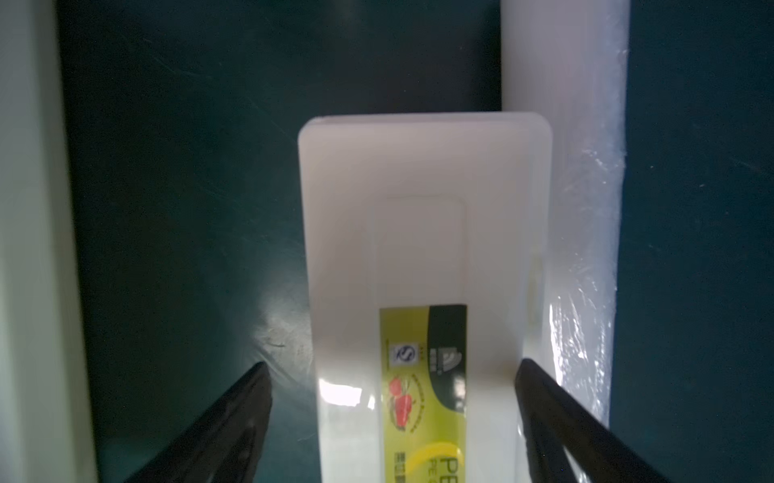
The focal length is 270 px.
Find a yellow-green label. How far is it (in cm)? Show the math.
Location: (423, 333)
Opposite edges: (382, 393), (465, 393)
Apparent size = 465 - 382 = 83 px
Real size ≈ 3.0 cm
Depth = focal length × real size / apparent size = 270 × 3.0 / 83 = 9.8 cm
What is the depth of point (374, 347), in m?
0.094
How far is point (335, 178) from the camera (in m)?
0.087
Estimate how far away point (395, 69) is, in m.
0.168
